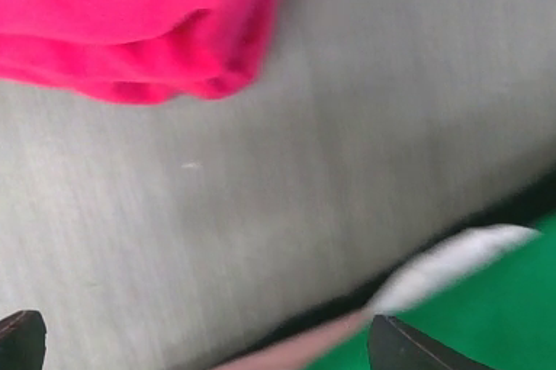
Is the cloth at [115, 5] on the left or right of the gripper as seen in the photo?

The answer is left.

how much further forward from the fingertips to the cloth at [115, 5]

Roughly 8.9 centimetres.

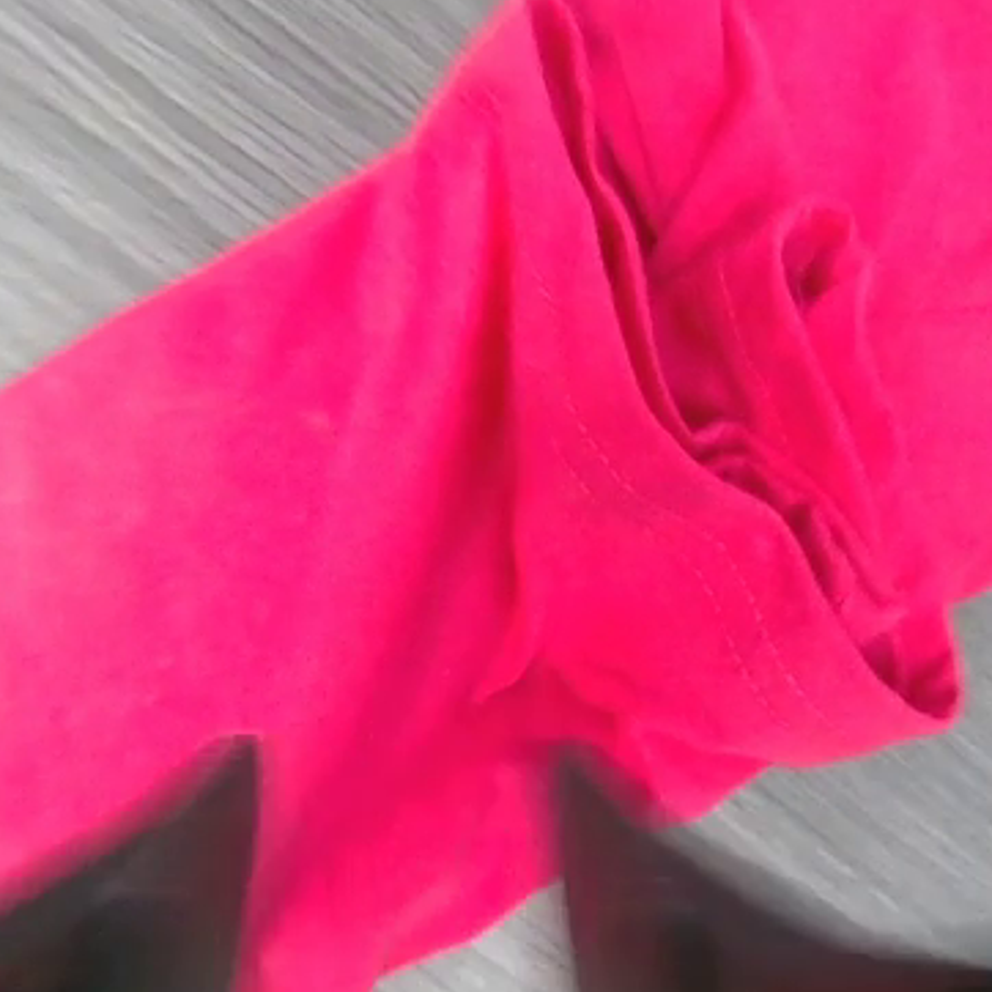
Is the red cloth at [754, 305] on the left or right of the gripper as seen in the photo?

The answer is right.

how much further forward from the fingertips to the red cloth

Roughly 8.3 centimetres.

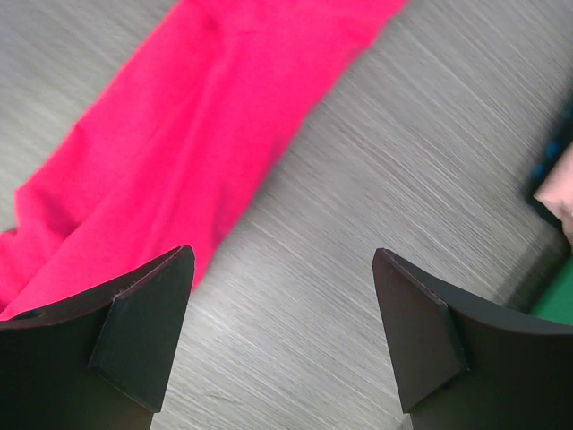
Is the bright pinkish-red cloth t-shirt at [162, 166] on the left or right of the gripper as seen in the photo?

The answer is left.

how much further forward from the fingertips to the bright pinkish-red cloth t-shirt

Roughly 11.4 centimetres.

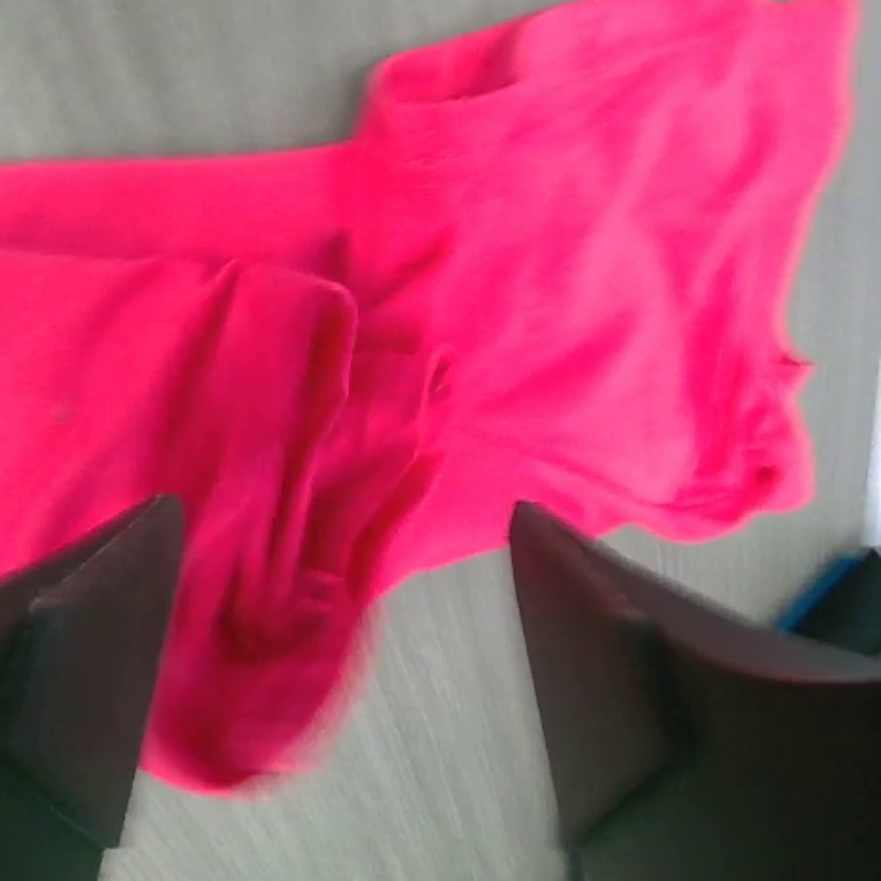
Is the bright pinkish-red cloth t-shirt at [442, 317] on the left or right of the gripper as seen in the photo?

The answer is right.

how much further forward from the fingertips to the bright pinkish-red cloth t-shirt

Roughly 7.7 centimetres.

